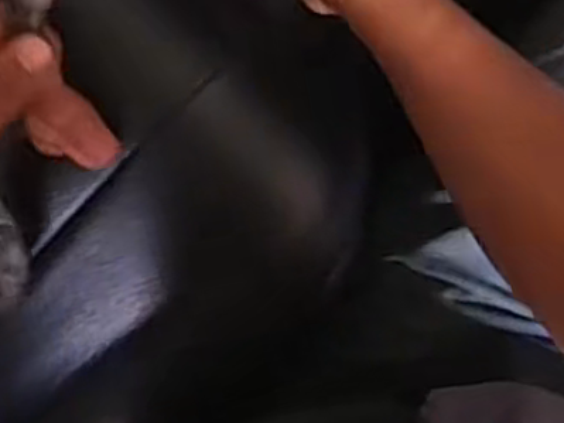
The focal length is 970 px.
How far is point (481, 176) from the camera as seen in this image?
0.435 metres

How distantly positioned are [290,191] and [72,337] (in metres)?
0.133

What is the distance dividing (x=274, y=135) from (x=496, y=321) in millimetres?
152

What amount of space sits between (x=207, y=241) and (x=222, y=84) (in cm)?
7.9

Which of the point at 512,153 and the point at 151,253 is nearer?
the point at 512,153

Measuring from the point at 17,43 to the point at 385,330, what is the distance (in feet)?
0.775

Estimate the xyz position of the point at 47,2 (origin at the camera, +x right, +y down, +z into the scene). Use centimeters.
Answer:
(-9.8, -8.8, 40.0)

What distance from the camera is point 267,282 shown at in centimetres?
49.2

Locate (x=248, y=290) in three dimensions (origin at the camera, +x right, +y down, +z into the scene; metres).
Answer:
(-0.017, 0.040, 0.491)

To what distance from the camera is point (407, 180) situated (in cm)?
55.6

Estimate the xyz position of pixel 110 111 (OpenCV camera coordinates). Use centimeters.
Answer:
(-8.5, -5.0, 47.8)

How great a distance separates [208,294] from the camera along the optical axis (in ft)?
1.613

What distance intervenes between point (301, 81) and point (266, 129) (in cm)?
4.7

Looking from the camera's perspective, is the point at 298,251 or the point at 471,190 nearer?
the point at 471,190

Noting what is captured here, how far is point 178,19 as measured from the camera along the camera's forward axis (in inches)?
19.21

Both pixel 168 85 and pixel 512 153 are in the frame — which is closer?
pixel 512 153

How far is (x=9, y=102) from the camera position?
1.335 feet

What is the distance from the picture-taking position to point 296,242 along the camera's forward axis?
1.628 feet

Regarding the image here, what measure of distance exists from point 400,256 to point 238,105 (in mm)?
126

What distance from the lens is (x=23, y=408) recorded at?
50.7 cm

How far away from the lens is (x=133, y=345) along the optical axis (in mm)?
498
